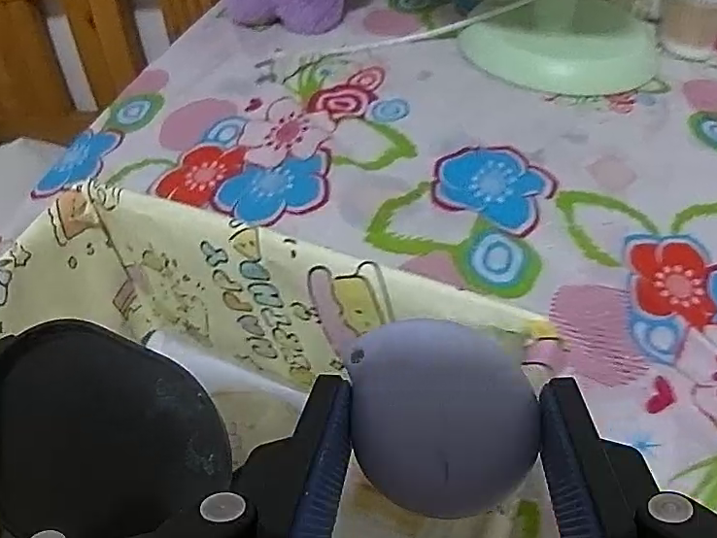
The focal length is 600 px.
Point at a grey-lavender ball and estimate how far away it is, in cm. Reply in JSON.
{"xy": [444, 429], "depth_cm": 11.3}
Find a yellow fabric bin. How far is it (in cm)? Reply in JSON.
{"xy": [218, 279], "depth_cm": 20.6}
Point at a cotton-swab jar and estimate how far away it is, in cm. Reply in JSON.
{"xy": [694, 11], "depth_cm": 46.2}
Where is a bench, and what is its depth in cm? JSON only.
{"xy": [13, 32], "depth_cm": 62.8}
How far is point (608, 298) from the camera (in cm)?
29.8
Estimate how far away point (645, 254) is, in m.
0.322
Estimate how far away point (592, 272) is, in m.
0.311
